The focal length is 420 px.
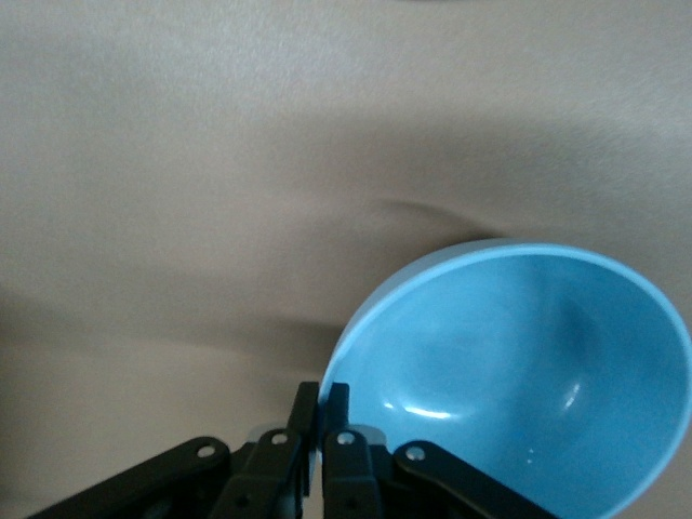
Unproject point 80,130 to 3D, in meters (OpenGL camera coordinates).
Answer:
(-0.115, 0.057, -0.177)

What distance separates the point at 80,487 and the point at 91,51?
0.804ft

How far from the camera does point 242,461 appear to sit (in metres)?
0.115

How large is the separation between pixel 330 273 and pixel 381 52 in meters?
0.094

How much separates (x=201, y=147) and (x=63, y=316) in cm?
11.7

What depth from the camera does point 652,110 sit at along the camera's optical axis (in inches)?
6.35

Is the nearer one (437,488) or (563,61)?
(437,488)

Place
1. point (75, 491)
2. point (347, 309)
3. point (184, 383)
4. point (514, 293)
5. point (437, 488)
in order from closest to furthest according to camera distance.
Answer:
point (437, 488)
point (514, 293)
point (347, 309)
point (184, 383)
point (75, 491)

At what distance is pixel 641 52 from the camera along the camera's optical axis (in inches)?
6.09

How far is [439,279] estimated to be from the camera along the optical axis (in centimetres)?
17.8

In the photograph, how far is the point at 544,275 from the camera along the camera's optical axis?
6.70 inches

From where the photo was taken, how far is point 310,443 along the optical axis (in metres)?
0.134

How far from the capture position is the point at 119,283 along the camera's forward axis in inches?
7.96

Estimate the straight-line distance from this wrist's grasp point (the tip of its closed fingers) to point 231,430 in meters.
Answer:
0.091

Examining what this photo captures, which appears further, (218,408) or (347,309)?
(218,408)

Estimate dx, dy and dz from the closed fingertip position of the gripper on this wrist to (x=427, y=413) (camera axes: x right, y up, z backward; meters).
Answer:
(0.048, -0.009, -0.036)

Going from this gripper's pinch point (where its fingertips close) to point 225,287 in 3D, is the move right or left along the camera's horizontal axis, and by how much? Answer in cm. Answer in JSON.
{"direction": "left", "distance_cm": 4.9}

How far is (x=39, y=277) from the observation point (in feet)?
0.668

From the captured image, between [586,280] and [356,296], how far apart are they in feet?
0.314

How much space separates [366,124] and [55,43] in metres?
0.127

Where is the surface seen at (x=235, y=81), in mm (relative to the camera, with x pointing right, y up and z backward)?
(-46, 73, -166)

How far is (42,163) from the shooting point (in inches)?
7.21

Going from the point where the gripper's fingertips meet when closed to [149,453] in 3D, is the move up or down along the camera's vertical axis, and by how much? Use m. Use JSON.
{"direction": "down", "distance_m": 0.047}

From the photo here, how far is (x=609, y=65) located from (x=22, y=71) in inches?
9.13

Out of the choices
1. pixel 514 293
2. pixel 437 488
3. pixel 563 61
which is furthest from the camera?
pixel 514 293

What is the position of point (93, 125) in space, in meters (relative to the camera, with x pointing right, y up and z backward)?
(-0.108, 0.059, -0.176)
